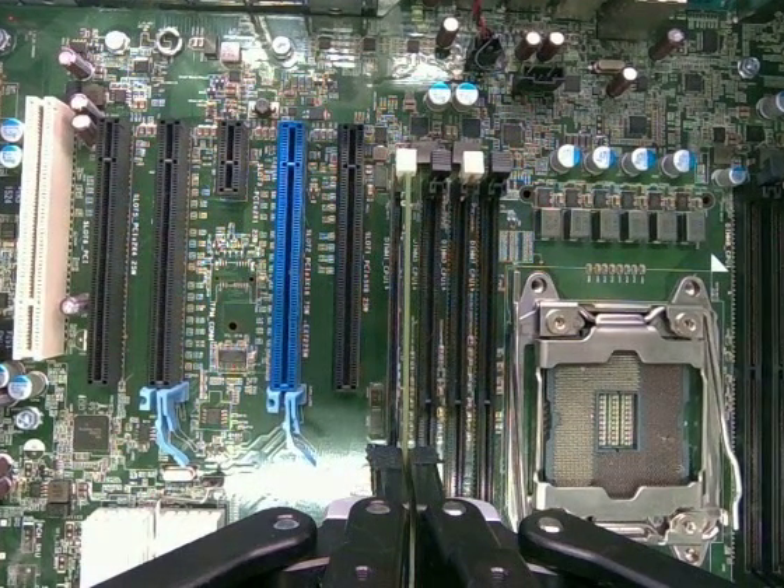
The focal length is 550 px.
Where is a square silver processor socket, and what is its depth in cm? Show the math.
Pixel: (616, 406)
Endpoints: (512, 414), (722, 420)
Span in pixels = sqrt((722 - 512)**2 + (420 - 414)**2) = 210 px
Physical span ~ 7.6 cm
Distance = focal length * physical span / span in pixels = 550 * 7.6 / 210 = 19.9 cm
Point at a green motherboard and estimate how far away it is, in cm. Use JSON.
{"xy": [588, 112], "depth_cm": 20.1}
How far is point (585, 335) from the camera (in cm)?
19.1
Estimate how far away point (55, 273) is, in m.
0.185
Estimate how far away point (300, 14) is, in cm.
19.9
